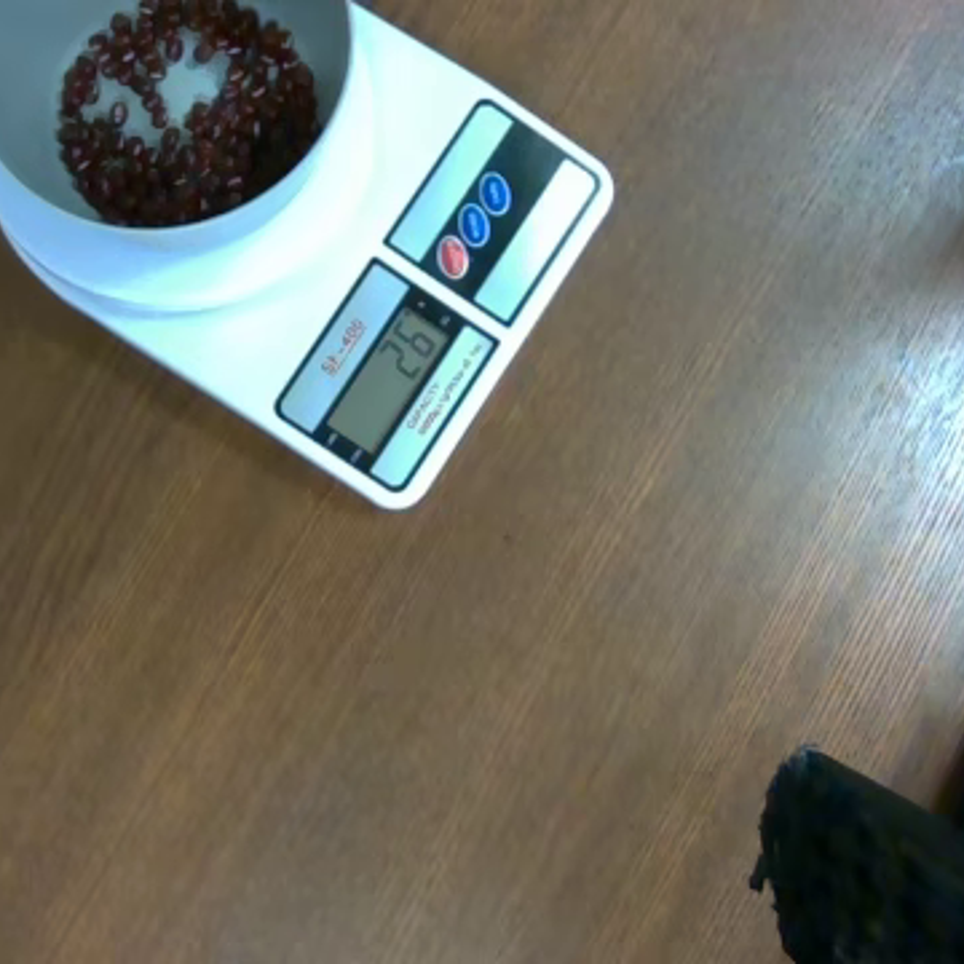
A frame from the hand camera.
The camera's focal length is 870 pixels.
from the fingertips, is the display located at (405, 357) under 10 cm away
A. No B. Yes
A. No
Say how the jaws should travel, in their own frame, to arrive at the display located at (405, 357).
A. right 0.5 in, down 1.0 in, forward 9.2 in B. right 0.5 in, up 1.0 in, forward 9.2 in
A. right 0.5 in, down 1.0 in, forward 9.2 in
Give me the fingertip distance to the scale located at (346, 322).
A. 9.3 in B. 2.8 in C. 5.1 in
A. 9.3 in
